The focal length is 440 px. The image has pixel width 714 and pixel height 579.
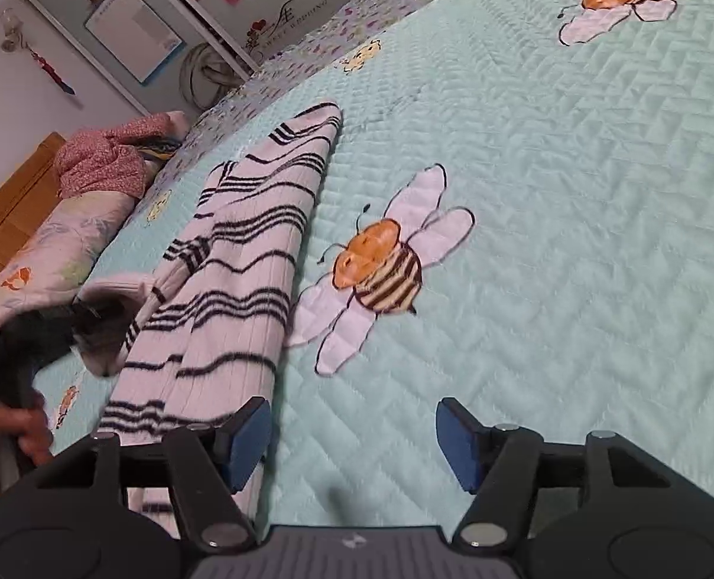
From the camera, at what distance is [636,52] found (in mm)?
218

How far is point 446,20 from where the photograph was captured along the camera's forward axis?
49.8 cm

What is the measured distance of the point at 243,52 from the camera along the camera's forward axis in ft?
6.935

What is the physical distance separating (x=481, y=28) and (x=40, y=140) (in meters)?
2.231

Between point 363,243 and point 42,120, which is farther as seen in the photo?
point 42,120

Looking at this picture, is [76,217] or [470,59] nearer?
[470,59]

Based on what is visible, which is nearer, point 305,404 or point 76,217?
point 305,404

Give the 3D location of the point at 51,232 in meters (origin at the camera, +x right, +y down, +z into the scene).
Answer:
(-0.901, -0.174, 1.062)

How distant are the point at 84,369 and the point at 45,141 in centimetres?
166.5

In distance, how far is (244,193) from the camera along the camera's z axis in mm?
389

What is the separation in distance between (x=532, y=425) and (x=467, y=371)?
38 millimetres

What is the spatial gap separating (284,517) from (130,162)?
146.0 cm

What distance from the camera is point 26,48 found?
1682mm

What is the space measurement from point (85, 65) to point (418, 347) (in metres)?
2.888

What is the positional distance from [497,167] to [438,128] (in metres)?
0.092

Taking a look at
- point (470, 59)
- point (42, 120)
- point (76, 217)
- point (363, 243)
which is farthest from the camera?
point (42, 120)

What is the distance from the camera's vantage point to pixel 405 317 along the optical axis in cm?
20.9

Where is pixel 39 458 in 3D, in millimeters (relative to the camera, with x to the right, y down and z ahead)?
(-251, 131, 261)

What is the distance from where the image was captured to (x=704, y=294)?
0.391 feet

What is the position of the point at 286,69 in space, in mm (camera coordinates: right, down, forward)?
(-178, -562, 1014)

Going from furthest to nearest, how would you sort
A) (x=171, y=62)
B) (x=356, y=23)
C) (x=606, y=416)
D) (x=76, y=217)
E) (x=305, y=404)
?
(x=171, y=62), (x=76, y=217), (x=356, y=23), (x=305, y=404), (x=606, y=416)

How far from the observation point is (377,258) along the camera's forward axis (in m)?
0.253

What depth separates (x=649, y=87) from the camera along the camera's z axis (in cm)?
19.4
